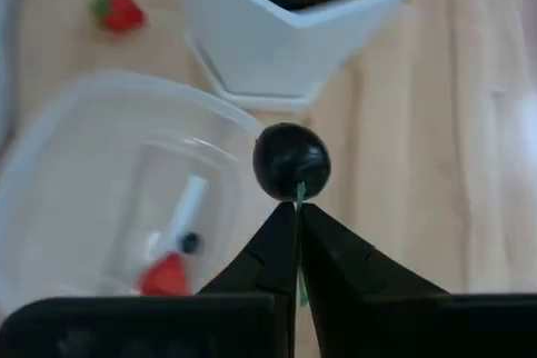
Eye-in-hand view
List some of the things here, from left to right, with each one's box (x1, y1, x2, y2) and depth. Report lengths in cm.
1. small black ball: [180, 232, 200, 255], 26.3 cm
2. small black ball: [253, 123, 331, 201], 11.1 cm

